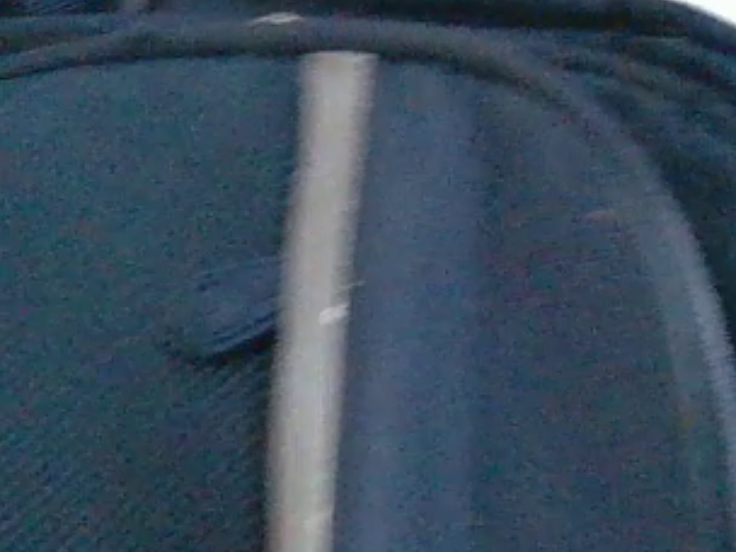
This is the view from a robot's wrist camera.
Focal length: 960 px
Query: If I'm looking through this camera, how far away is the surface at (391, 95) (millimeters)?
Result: 152 millimeters
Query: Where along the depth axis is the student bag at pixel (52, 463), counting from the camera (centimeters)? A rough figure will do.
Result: 14 centimeters
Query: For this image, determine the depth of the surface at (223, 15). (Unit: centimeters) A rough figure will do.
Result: 21 centimeters
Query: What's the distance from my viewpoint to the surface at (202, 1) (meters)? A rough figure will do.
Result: 0.21 meters
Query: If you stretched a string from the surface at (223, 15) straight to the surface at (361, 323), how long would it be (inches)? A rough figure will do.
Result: 4 inches
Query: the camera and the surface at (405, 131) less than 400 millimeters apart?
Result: yes
